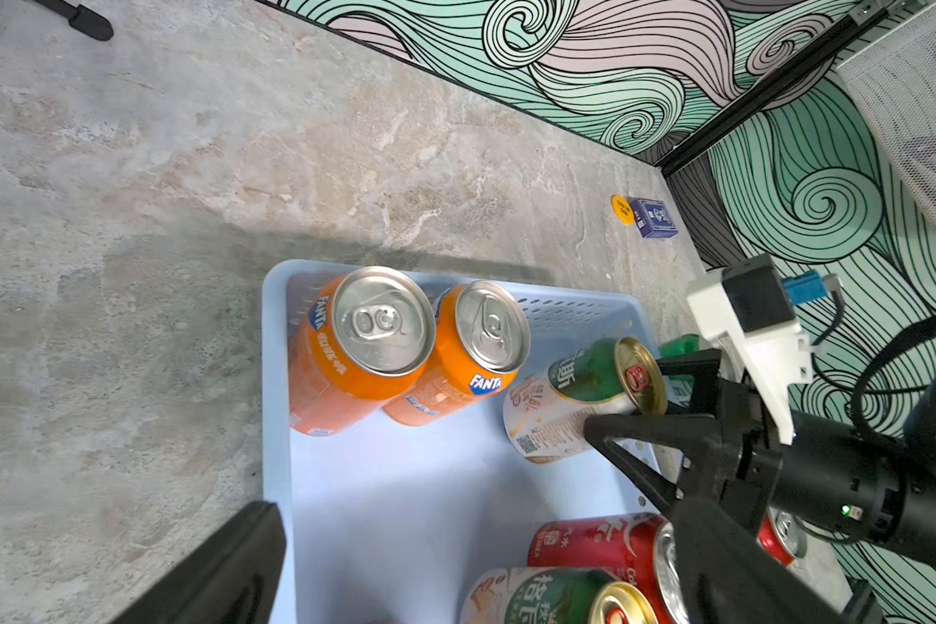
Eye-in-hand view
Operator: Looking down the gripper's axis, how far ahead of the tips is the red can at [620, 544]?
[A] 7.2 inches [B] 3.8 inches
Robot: B
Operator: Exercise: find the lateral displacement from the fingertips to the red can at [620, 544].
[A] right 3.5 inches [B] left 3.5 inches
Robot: A
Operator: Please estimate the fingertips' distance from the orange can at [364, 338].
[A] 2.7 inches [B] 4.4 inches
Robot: B
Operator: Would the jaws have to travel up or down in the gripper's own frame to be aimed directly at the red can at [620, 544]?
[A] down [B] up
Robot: A
